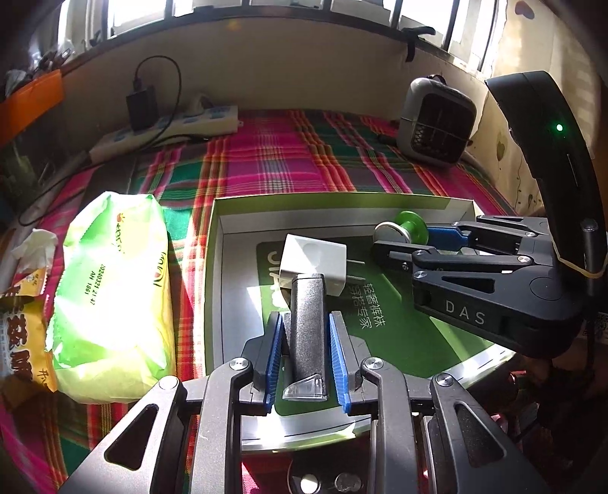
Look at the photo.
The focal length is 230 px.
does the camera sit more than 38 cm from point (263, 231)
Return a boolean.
False
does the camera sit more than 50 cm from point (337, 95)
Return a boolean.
False
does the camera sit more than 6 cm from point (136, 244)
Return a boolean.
True
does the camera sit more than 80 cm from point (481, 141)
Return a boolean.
False
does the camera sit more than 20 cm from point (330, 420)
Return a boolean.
False
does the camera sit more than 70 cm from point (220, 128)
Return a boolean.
False
